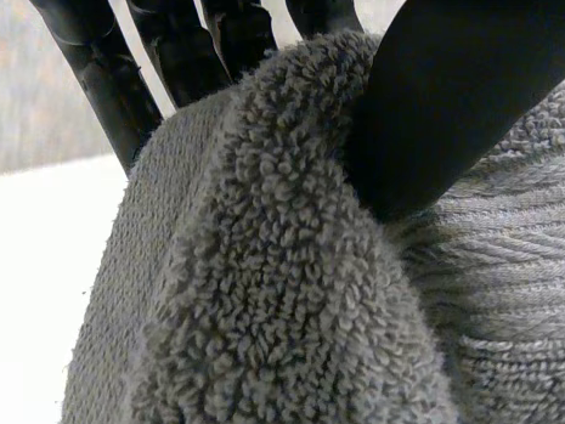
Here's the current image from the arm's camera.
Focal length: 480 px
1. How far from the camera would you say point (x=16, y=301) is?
0.371 meters
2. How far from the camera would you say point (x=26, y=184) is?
0.571 meters
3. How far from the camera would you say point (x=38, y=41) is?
0.556 meters
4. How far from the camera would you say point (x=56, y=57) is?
0.569 meters
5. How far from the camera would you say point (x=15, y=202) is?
0.524 meters
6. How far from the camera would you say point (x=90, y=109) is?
0.605 meters
